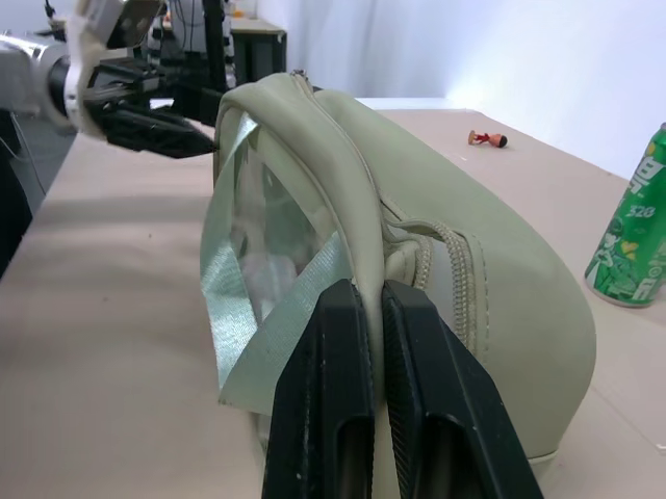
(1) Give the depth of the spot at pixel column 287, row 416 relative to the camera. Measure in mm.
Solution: That's 63 millimeters.
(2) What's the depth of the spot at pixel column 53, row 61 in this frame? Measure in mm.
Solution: Somewhere near 302 millimeters.
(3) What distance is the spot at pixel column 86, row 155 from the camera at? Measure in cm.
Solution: It's about 51.4 centimeters away.
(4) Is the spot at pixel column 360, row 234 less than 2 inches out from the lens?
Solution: Nope
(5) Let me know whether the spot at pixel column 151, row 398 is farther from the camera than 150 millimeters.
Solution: Yep
